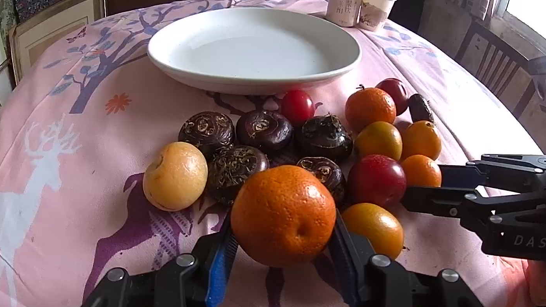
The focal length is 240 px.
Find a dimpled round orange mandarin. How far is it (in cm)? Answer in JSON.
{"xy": [283, 215], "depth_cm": 8.8}
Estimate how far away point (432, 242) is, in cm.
13.7
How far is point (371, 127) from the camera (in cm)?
16.6
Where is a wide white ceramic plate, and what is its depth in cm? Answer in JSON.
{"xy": [254, 50], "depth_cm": 28.6}
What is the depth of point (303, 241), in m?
0.090
